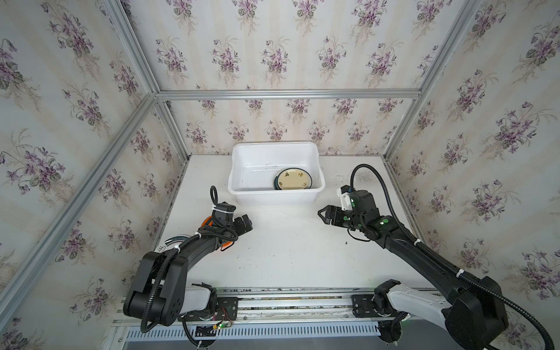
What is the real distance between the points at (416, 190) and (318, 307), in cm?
73.8
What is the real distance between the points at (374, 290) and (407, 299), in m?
0.13
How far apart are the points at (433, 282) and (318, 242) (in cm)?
44.1
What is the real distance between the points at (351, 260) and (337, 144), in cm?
65.8
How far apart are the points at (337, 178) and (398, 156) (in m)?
0.39
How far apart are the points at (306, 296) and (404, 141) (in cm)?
94.0
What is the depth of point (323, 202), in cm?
102.7
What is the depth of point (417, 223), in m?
1.03
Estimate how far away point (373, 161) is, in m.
1.24
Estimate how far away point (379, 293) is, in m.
0.67
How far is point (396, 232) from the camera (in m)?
0.56
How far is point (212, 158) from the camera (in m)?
1.25
